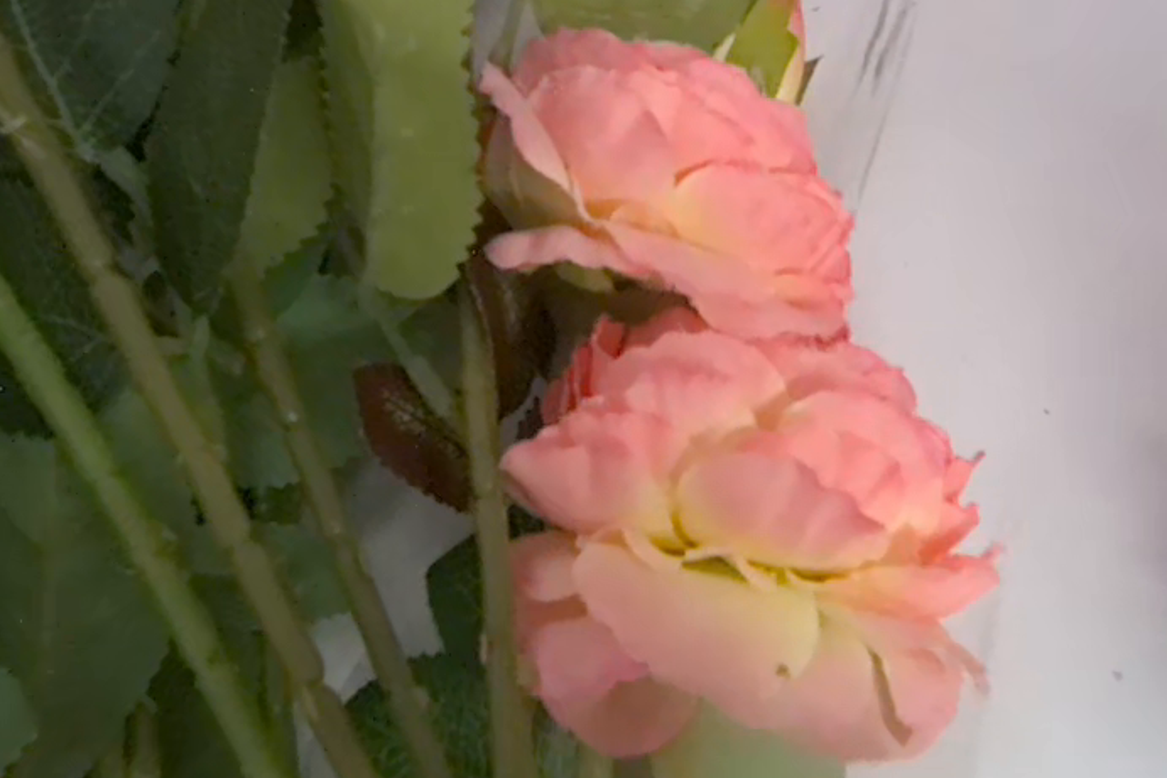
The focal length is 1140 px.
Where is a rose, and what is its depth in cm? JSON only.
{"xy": [656, 172], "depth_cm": 14.9}
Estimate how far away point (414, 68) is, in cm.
13.9
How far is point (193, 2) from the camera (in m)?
0.163
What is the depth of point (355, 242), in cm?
15.9
